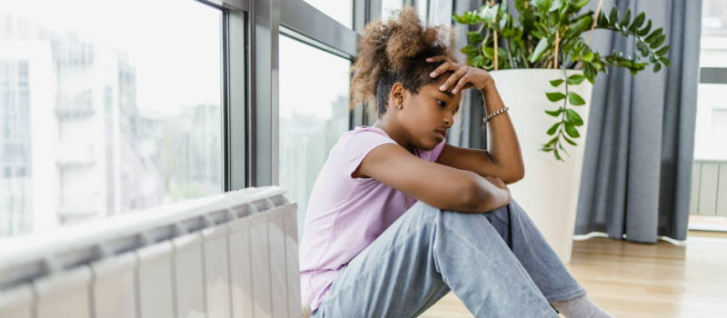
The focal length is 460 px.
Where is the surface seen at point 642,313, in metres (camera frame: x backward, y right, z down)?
(-1.29, 0.78, 0.43)

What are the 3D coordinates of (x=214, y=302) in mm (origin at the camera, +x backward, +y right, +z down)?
(-443, -142, 137)

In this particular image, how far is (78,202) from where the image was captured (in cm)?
66

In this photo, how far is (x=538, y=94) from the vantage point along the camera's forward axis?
5.31 feet

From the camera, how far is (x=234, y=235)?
47 centimetres

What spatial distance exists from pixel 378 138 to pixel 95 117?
43 cm

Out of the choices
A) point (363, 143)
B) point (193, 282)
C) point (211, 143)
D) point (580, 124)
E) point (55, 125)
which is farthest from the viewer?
point (580, 124)

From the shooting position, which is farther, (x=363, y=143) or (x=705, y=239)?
(x=705, y=239)

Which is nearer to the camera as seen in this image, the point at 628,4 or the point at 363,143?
the point at 363,143

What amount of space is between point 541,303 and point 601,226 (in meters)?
1.95

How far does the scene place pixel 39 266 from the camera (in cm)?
31

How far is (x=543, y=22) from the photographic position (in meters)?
1.59

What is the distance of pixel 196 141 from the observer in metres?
0.94

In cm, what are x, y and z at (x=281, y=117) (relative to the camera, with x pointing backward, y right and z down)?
(-123, -22, -11)

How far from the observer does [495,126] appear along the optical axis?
3.43 ft

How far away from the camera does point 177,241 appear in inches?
16.0

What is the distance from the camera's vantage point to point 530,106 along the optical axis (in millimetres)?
1634

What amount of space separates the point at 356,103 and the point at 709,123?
93.0 inches

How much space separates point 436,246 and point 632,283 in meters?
1.24

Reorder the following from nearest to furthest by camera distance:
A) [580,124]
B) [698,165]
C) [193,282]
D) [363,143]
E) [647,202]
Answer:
[193,282] < [363,143] < [580,124] < [647,202] < [698,165]

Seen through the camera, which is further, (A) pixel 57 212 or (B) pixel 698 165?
(B) pixel 698 165

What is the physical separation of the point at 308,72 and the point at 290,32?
207 mm

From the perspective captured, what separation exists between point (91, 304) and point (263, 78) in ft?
2.29
